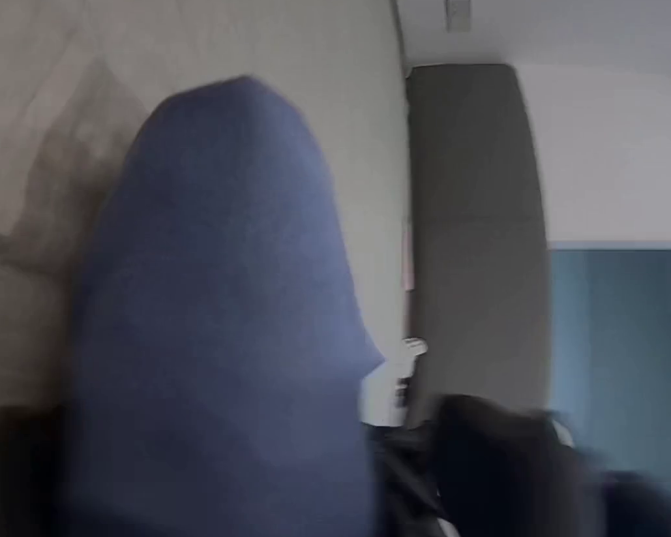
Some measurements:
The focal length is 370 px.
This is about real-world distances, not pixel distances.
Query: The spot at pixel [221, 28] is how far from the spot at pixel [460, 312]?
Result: Roughly 118cm
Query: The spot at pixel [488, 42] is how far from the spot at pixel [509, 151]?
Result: Roughly 51cm
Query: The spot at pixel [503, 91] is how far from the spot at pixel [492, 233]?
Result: Roughly 64cm
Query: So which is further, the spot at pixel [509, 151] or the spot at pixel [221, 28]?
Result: The spot at pixel [509, 151]
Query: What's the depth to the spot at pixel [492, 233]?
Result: Roughly 122cm
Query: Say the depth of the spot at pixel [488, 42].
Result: Roughly 131cm
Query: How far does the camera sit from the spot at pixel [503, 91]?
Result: Roughly 134cm
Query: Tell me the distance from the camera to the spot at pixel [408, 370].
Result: Roughly 111cm
